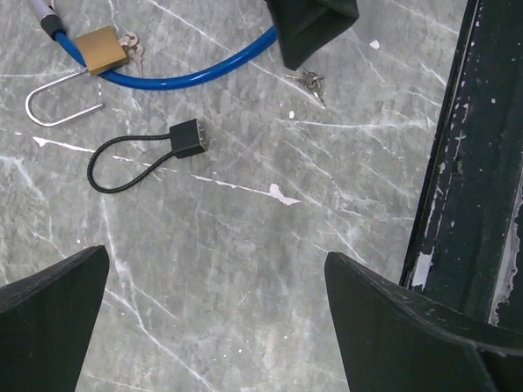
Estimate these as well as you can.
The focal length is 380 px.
check: width of the brass padlock at <103, 49> < 0.028 metres?
[1] No
[2] Yes
[1]
